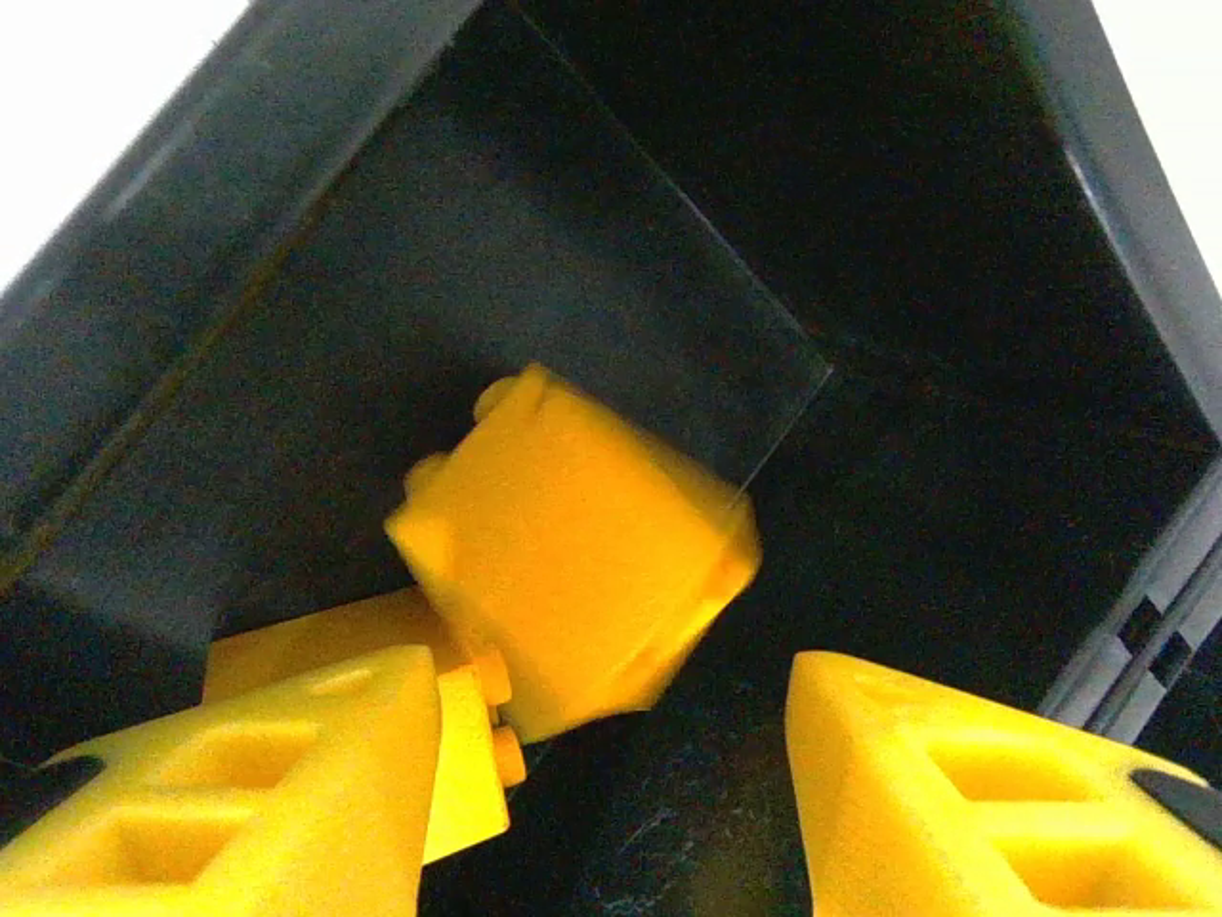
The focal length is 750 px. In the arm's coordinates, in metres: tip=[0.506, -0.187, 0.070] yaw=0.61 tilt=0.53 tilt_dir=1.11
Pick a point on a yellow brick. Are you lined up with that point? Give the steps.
Yellow brick: at (573, 556)
Going straight down, the gripper lands at: (563, 628)
Offset right in the picture: about 0.004 m
Offset up in the picture: about 0.009 m
Picture right, in the arm's axes = (cos(yaw), sin(yaw)) = (cos(0.61), sin(0.61)) = (0.820, 0.573)
Picture up, in the arm's axes = (-sin(yaw), cos(yaw)) = (-0.573, 0.820)
Move = offset right * picture right + offset up * picture up = 0.004 * (0.820, 0.573) + 0.009 * (-0.573, 0.820) = (-0.002, 0.010) m
Goal = tip + move = (0.506, -0.187) + (-0.002, 0.010) = (0.504, -0.177) m
Length of the move = sqrt((-0.002)^2 + 0.010^2) = 0.010 m
Lined up (within 0.02 m)? 0.010 < 0.02, so yes
